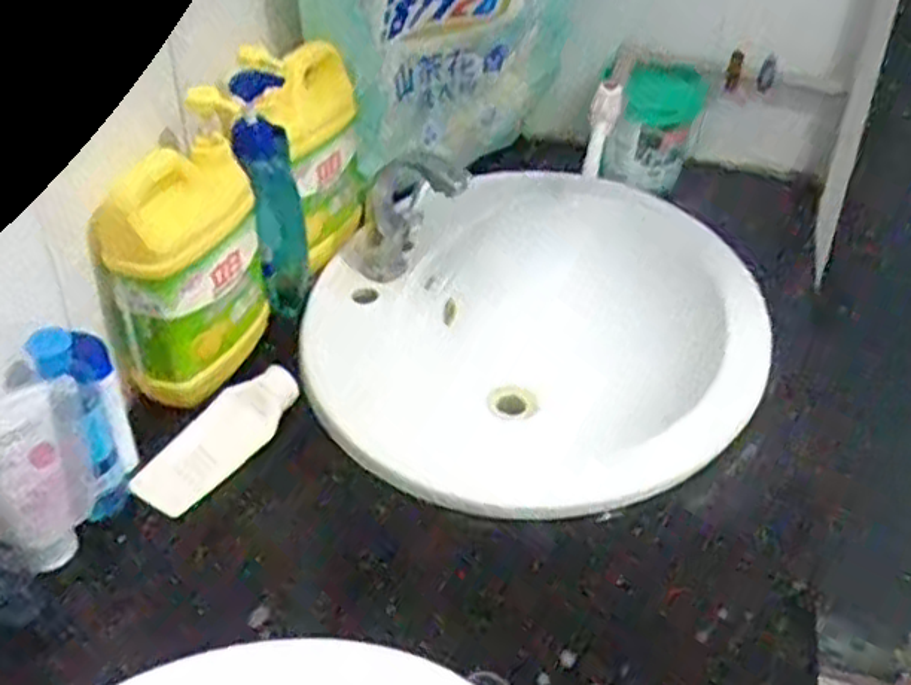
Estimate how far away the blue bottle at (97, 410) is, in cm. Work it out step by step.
Opposite edges: (45, 327), (117, 513)
Real size ~ 15.0 cm
Apparent size = sqrt((117 - 45)**2 + (513 - 327)**2) = 199 px
Focal length ~ 920 px
Depth = focal length * real size / apparent size = 920 * 15.0 / 199 = 69.3 cm
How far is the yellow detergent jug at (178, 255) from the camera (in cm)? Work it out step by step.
Opposite edges: (154, 149), (207, 397)
Real size ~ 21.5 cm
Apparent size = sqrt((207 - 154)**2 + (397 - 149)**2) = 254 px
Depth = focal length * real size / apparent size = 920 * 21.5 / 254 = 77.9 cm
